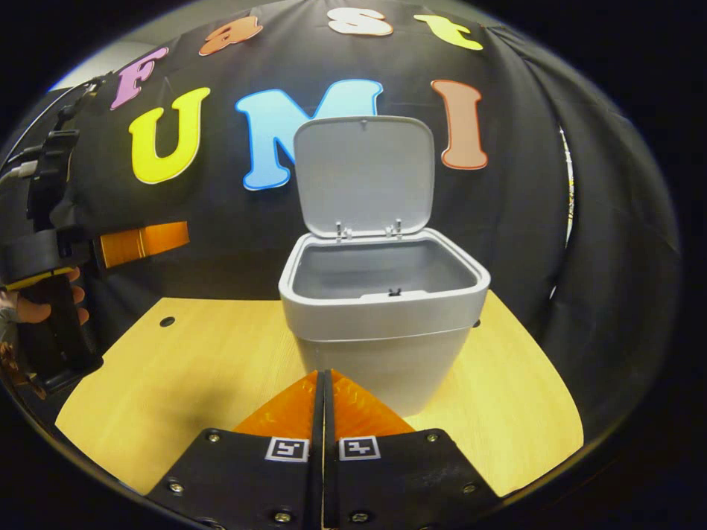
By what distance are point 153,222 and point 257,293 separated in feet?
1.374

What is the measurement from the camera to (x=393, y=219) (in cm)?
34.4

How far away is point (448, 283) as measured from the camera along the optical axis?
298mm

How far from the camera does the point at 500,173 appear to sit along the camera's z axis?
1.691 feet

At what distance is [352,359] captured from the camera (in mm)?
221

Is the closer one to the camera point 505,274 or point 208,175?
point 208,175

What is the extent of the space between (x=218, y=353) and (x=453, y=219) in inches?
27.16

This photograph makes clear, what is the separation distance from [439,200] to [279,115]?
44.4 centimetres

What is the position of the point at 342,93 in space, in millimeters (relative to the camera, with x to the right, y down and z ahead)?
(-7, -441, 403)

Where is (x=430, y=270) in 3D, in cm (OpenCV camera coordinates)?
(12.1, 0.9, 35.7)

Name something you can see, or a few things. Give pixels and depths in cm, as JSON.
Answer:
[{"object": "worktop", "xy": [203, 362], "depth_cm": 41.6}, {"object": "garbage bin", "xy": [385, 318], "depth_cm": 19.5}]

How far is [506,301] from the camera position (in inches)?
27.46

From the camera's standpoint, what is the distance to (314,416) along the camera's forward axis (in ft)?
0.272

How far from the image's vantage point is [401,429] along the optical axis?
74 mm

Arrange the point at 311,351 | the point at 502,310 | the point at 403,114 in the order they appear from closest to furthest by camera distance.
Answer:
the point at 311,351, the point at 403,114, the point at 502,310

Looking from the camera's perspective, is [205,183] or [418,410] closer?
[418,410]

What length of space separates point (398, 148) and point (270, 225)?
0.384 meters

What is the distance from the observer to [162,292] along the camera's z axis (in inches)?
24.97
